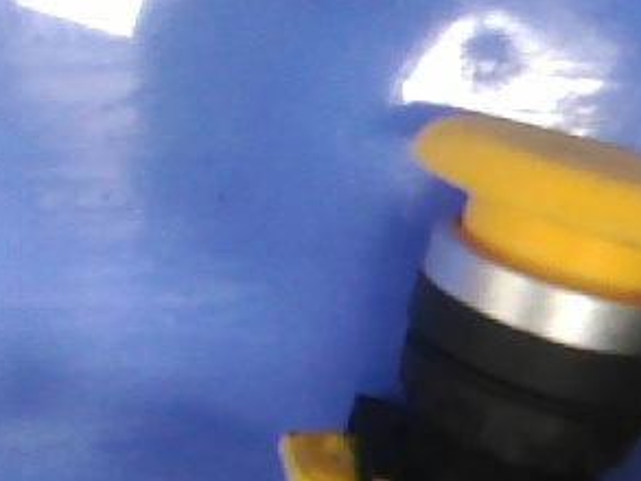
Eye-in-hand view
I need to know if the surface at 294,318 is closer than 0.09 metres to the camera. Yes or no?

no

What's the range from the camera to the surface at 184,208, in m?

0.137 metres

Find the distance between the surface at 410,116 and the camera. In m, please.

0.135 metres

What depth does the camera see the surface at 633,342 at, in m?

0.110 metres

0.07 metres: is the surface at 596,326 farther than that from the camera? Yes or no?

yes

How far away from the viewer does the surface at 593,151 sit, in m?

0.124 metres

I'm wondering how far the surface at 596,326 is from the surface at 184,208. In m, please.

0.055 metres

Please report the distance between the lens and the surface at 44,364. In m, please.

0.140 metres

